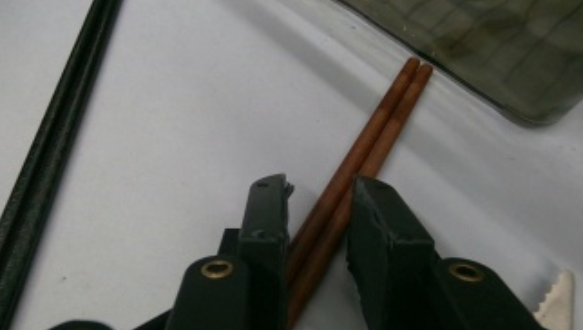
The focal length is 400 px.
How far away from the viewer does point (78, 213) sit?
0.117 m

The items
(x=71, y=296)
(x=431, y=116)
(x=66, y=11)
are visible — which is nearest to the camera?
(x=71, y=296)

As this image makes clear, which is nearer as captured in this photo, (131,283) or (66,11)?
(131,283)

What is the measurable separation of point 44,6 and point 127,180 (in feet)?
0.295

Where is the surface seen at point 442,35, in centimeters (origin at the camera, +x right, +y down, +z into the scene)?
(4.7, -4.0, 12.4)

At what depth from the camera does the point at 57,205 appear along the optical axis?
119 mm

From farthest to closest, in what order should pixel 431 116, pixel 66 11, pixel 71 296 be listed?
pixel 66 11, pixel 431 116, pixel 71 296

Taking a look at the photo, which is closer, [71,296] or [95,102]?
[71,296]

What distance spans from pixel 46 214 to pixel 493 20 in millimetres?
140

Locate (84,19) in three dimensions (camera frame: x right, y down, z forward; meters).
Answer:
(-0.079, -0.055, 0.148)

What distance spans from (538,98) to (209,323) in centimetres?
11.1

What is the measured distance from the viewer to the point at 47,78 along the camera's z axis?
0.459 feet

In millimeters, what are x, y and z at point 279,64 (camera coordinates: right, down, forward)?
(-4, -35, 139)

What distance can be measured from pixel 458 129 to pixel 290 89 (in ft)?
0.182

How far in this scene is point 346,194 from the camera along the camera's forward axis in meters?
0.099

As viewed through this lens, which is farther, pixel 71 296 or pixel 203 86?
pixel 203 86

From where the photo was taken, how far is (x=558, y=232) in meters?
0.111

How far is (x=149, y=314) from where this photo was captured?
0.104 metres

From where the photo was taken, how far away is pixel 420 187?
0.118 metres

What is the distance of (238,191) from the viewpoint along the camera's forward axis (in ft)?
0.391

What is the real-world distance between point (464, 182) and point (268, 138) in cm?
6.1

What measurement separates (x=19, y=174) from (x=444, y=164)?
0.435 feet

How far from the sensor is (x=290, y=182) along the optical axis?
120 millimetres
